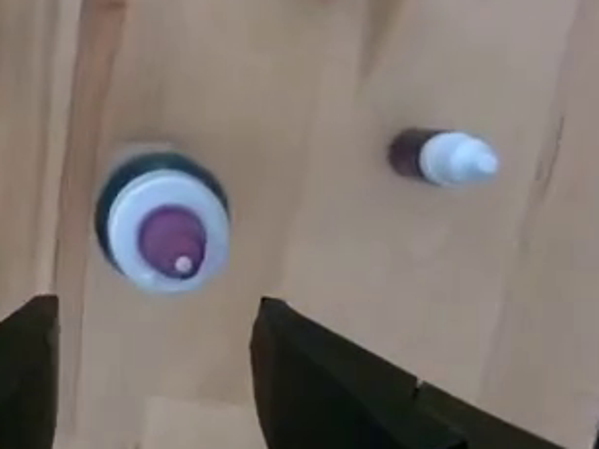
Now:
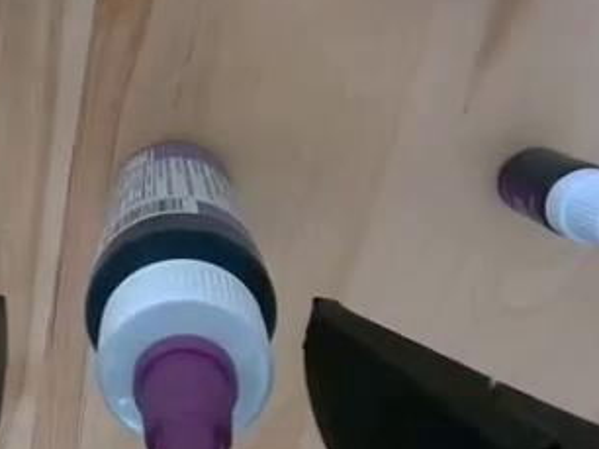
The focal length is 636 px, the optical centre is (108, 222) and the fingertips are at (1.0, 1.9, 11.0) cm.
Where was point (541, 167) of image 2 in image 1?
[415, 136]
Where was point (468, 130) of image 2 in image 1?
[363, 118]
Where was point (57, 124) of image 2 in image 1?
[52, 129]
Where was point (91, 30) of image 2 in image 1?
[76, 54]
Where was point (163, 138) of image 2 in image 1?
[136, 137]
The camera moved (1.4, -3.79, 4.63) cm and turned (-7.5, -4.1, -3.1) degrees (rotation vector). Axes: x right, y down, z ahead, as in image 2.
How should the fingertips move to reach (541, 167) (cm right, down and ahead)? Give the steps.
Match in image 1: (415, 136)
Lens distortion: small
With the camera's turn undone = (415, 136) rotated by (7.5, 4.1, 3.1) degrees = (489, 63)
Disparity in y = 63 - 167 = -104 px
Pixels from centre = 63 - 222 = -159 px
Depth = (focal length × move down - pixels from centre × move ahead) / disparity = (636 × (-3.79) - (-159) × 4.63) / (-104) = (-2410.44 - (-736.17)) / (-104) = -1674.27 / (-104) = 16.1 cm
Right of the camera = (x - centre x) × depth / focal length = (541 - 108) × 16.1 / 636 = 11.0 cm
Down from the camera = (y - centre y) × depth / focal length = (167 - 222) × 16.1 / 636 = -1.4 cm
From the fingertips = (right, down, depth) - fingertips = (11.0, -1.4, 16.1) - (1.0, 1.9, 11.0) = (10.0, -3.3, 5.1) cm
Between the fingers? no
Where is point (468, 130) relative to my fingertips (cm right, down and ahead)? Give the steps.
Match in image 1: (363, 118)
Lens distortion: small
With the camera's turn undone = (363, 118) rotated by (7.5, 4.1, 3.1) degrees = (434, 41)
Disparity in y = 41 - 130 = -89 px
Pixels from centre = 41 - 222 = -181 px
Depth = (focal length × move down - pixels from centre × move ahead) / disparity = (636 × (-3.79) - (-181) × 4.63) / (-89) = (-2410.44 - (-838.03)) / (-89) = -1572.41 / (-89) = 17.7 cm
Right of the camera = (x - centre x) × depth / focal length = (468 - 108) × 17.7 / 636 = 10.0 cm
Down from the camera = (y - centre y) × depth / focal length = (130 - 222) × 17.7 / 636 = -2.6 cm
From the fingertips = (right, down, depth) - fingertips = (10.0, -2.6, 17.7) - (1.0, 1.9, 11.0) = (9.0, -4.5, 6.7) cm
Between the fingers? no
